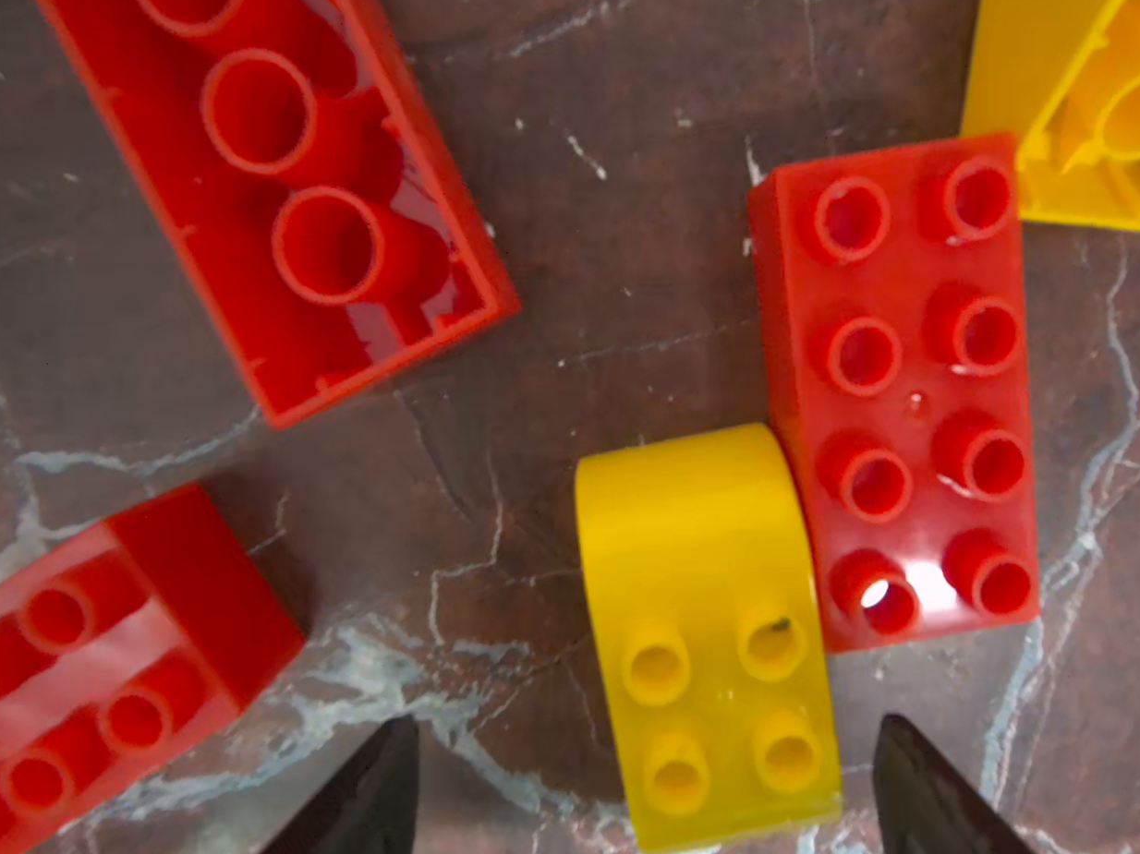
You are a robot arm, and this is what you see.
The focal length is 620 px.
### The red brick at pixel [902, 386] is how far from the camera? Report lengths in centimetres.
8.4 centimetres

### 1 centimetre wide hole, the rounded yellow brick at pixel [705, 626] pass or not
no

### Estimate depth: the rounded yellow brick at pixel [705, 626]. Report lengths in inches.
3.5 inches

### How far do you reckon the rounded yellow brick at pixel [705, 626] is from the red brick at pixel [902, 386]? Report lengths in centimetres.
4.1 centimetres

